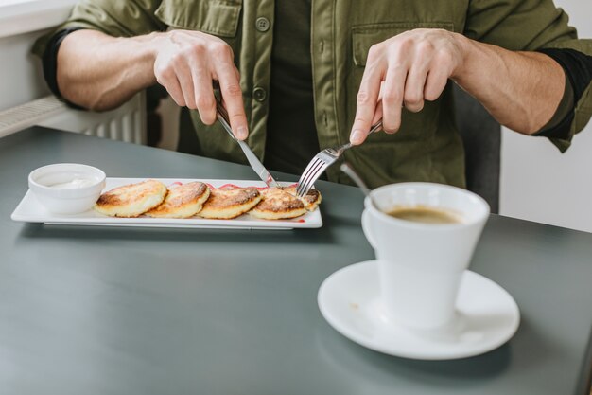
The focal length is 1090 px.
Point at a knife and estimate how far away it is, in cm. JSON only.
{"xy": [244, 147], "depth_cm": 117.9}
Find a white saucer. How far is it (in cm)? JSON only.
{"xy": [399, 340], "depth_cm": 87.3}
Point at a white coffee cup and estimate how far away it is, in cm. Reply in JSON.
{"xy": [423, 251], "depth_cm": 85.1}
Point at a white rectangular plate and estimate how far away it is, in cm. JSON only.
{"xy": [192, 223], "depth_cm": 106.3}
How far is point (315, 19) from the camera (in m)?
1.39
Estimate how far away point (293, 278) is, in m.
0.99
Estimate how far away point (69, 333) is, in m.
0.90
